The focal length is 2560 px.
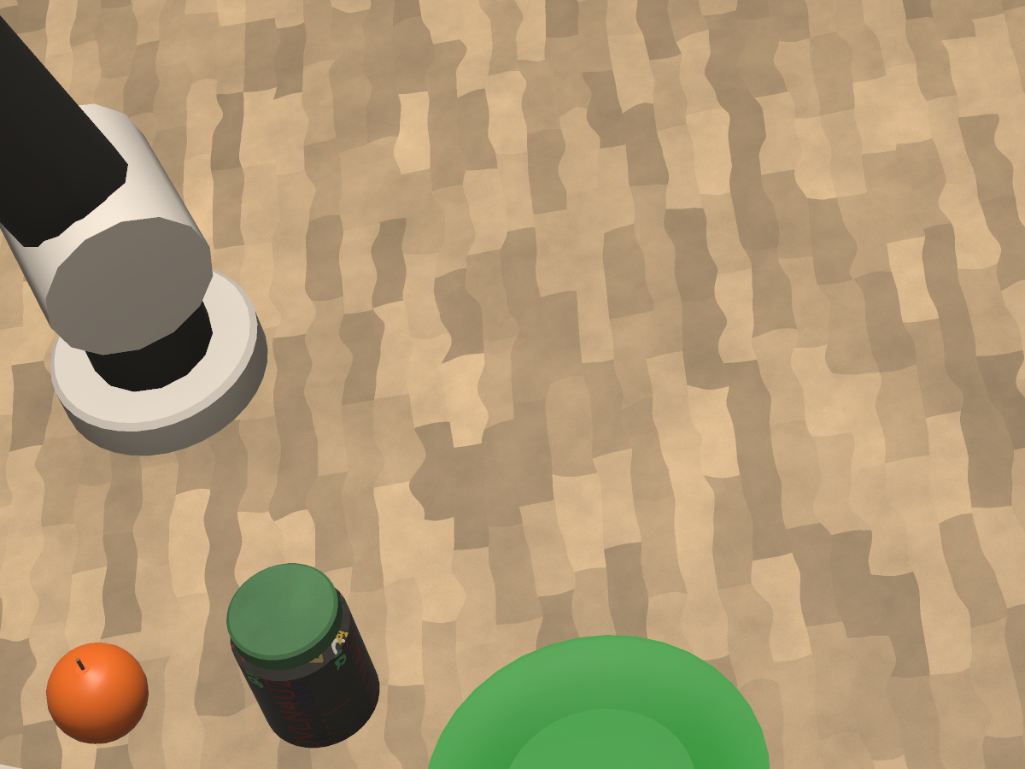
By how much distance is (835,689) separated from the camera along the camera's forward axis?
149.4cm

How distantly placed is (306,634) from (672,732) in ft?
0.727

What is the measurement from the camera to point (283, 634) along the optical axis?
1.465 meters

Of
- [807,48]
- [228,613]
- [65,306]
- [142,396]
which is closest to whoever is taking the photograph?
[228,613]

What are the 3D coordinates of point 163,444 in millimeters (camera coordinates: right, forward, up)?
(-230, 1687, -40)

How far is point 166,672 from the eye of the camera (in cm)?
159.0

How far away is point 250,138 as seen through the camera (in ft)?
6.134

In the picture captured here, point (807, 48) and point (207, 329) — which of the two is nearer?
point (207, 329)

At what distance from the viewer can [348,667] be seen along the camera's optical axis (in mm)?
1492

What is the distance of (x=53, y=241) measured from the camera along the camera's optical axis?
5.131 feet

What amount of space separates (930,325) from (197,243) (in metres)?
0.470

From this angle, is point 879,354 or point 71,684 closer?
point 71,684

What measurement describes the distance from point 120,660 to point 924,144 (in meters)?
0.646

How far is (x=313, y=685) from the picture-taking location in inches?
58.19

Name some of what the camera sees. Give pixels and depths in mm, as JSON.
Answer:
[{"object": "jar", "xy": [302, 655], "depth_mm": 1459}]

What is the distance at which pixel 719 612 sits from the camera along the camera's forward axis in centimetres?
154.2

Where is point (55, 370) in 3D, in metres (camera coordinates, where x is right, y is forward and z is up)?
(-0.306, 1.716, 0.009)

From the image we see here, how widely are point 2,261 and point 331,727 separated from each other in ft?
1.666
